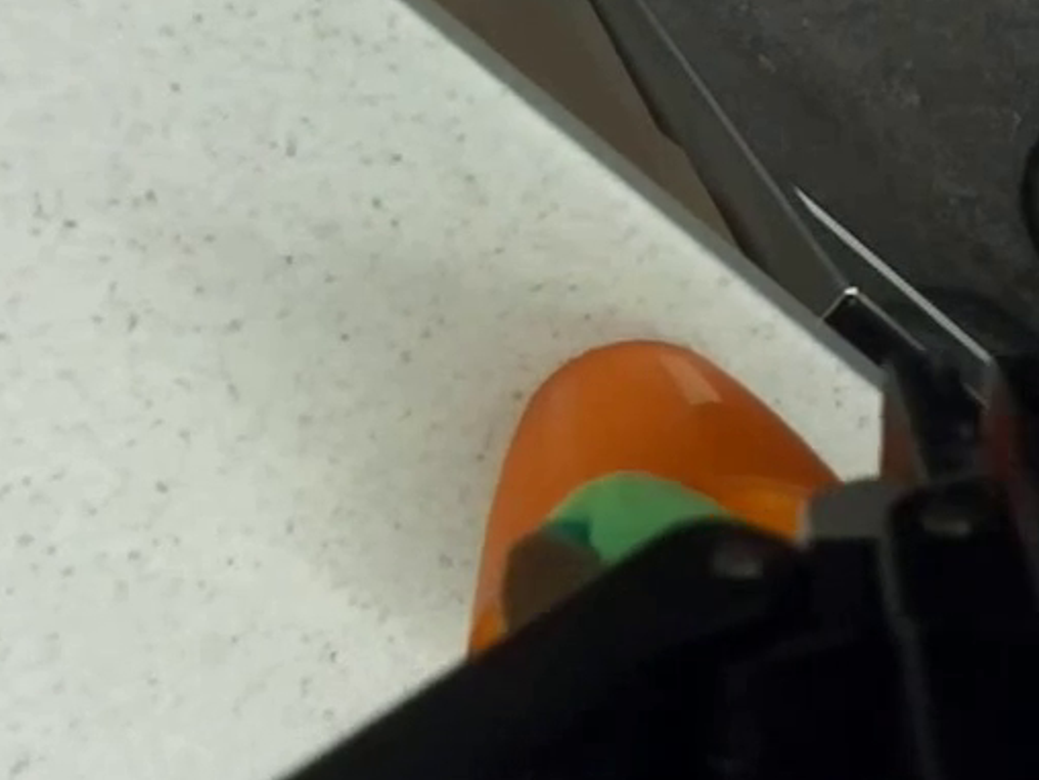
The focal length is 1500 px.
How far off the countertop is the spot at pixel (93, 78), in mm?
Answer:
~0 mm
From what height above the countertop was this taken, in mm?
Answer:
~278 mm
